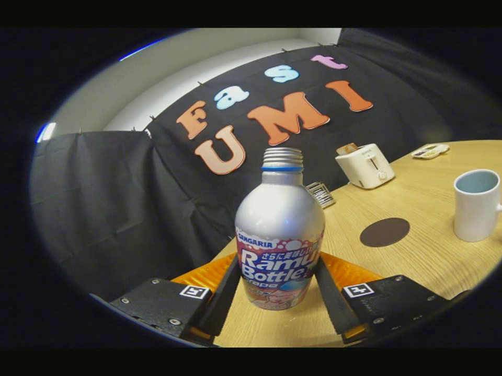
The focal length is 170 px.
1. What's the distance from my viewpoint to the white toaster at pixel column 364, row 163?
approx. 0.513 m
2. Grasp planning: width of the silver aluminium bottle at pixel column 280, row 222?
approx. 0.060 m
